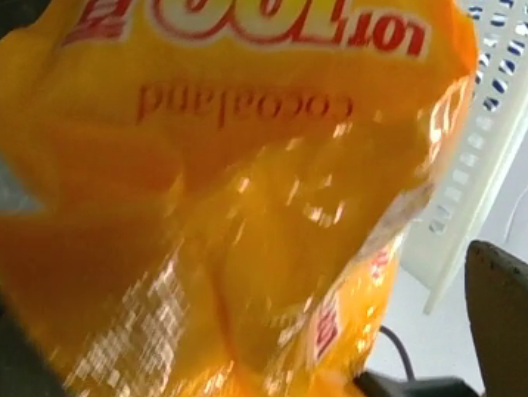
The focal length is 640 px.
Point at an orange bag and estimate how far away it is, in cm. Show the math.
Pixel: (226, 95)
Endpoints: (8, 164), (433, 181)
Size in pixels = √((433 - 8)² + (181 - 164)²) = 425 px
Actual size ≈ 6.0 cm
Distance = focal length · actual size / size in pixels = 640 · 6.0 / 425 = 9.0 cm
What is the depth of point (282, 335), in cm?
9.4
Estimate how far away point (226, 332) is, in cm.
9.3
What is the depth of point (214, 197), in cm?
8.2
